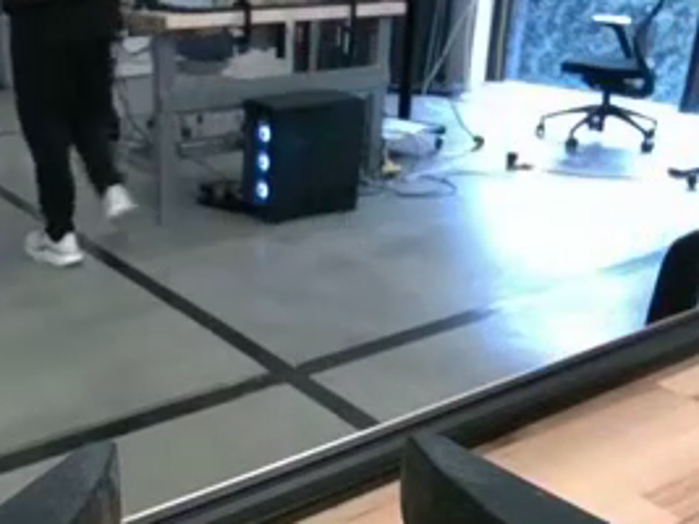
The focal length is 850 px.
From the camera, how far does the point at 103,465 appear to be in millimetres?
91

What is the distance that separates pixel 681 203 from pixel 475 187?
0.848 m

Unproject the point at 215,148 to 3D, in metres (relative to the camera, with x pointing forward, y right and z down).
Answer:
(3.706, -0.593, -0.494)

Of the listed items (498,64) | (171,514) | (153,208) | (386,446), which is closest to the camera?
(171,514)

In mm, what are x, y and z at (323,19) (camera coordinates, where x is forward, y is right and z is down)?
(3551, -127, -973)

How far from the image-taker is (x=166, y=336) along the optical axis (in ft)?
8.189

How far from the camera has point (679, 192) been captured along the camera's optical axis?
13.522ft

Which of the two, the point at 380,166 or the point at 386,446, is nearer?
the point at 386,446

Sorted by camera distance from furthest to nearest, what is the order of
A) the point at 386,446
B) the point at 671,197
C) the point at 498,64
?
1. the point at 498,64
2. the point at 671,197
3. the point at 386,446

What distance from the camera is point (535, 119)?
519.5cm

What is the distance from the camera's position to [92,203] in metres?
3.686

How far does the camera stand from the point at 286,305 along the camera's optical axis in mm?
2744

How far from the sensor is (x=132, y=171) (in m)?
3.816

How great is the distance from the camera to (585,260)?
3259mm

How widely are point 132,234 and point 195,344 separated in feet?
3.488

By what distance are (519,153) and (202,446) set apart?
3109 mm

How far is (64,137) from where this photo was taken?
2932 mm

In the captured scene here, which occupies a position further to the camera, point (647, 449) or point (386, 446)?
point (647, 449)

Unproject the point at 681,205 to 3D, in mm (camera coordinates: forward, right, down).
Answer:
(3938, 1361, -224)

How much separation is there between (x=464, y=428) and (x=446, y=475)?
1.269 ft

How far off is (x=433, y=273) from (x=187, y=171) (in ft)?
4.436

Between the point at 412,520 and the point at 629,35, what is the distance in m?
5.269

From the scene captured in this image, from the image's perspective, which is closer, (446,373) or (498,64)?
(446,373)
